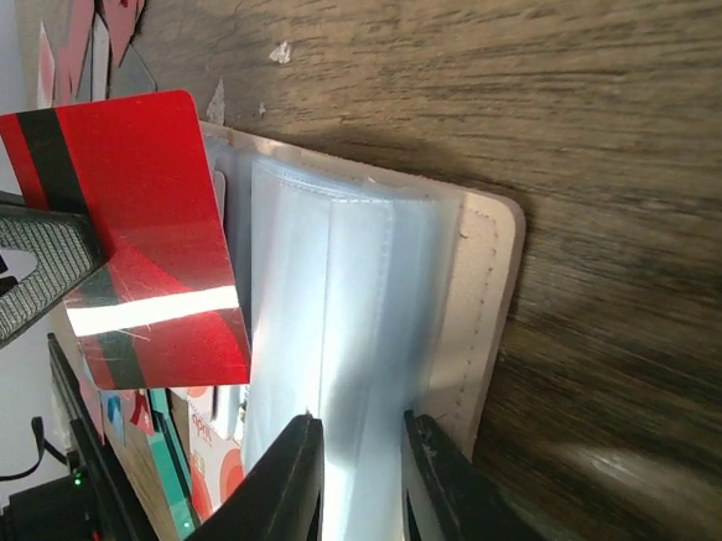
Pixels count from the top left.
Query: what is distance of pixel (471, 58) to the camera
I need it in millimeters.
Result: 82 millimeters
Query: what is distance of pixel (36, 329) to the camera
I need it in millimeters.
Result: 637 millimeters
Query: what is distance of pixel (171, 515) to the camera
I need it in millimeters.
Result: 268 millimeters
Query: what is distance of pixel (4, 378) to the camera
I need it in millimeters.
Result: 628 millimeters
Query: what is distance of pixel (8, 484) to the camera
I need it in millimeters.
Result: 464 millimeters
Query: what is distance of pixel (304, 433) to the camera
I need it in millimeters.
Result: 83 millimeters
